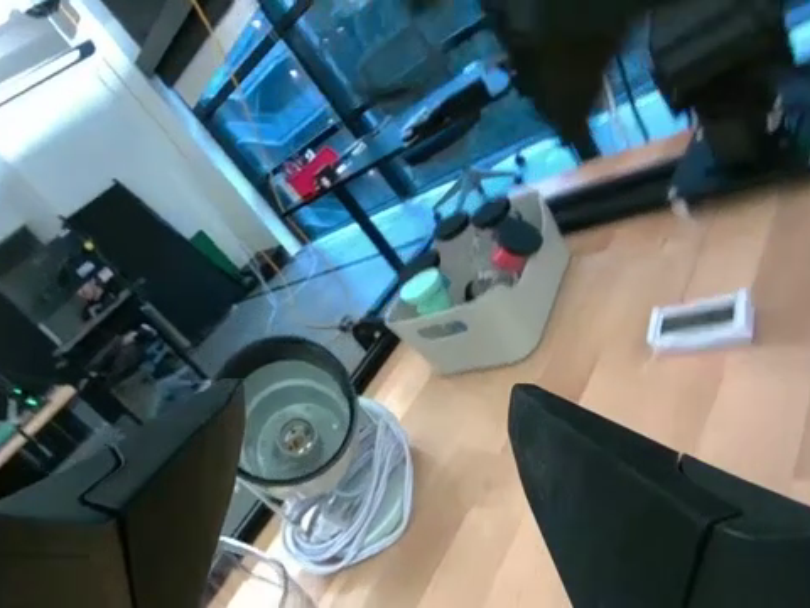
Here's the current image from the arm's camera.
Q1. gap between jaw tips and the small display near (x=721, y=314)? Roughly is fine.
A1. Estimated at 38 centimetres.

